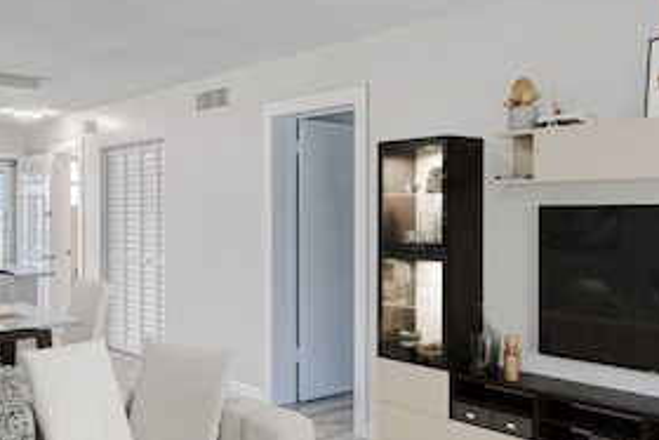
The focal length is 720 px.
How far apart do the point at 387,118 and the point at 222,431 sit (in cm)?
243

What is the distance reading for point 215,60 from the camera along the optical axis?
16.9 feet

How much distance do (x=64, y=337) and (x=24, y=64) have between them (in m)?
2.06

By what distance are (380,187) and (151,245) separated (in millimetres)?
3040

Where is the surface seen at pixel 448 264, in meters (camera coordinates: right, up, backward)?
(0.60, -0.23, -3.98)

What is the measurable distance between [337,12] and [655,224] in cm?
192

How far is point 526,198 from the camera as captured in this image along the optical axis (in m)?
3.97

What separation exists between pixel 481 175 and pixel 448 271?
580 millimetres

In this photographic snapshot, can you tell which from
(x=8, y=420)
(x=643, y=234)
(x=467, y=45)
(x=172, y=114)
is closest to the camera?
(x=8, y=420)

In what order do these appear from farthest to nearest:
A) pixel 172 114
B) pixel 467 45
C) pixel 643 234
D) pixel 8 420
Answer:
pixel 172 114
pixel 467 45
pixel 643 234
pixel 8 420

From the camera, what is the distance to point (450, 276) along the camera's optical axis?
398 cm

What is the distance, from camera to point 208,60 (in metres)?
5.15

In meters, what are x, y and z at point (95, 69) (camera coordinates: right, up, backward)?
(-1.82, 1.16, -5.35)

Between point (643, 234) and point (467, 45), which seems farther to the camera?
point (467, 45)

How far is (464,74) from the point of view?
13.8 ft

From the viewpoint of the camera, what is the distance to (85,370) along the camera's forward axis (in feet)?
8.98

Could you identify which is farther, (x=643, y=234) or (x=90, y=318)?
(x=90, y=318)

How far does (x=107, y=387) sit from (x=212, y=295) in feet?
10.2

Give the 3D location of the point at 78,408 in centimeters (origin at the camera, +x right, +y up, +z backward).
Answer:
(-95, -71, -265)

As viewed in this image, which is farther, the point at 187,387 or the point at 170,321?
the point at 170,321

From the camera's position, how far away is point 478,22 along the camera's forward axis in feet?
13.6

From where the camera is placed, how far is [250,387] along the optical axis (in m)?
5.53

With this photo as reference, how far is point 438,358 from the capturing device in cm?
408
